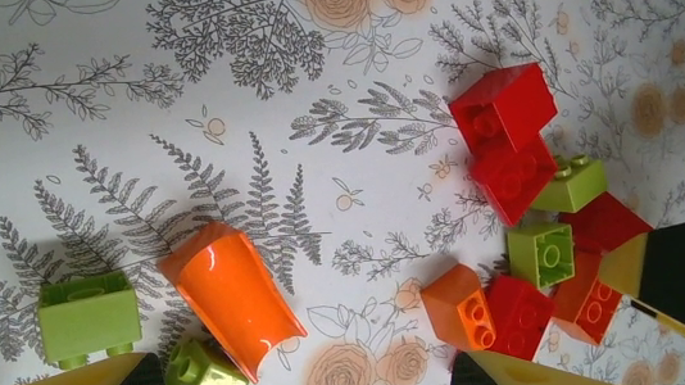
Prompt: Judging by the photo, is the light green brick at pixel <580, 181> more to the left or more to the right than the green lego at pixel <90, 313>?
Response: right

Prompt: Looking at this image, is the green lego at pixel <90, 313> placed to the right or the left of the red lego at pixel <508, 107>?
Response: left

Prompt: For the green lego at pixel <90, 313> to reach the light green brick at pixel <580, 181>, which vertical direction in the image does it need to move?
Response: up

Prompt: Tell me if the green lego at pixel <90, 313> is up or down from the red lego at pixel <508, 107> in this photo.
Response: down

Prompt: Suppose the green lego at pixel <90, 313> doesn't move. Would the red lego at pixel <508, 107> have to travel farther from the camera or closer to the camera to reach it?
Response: closer

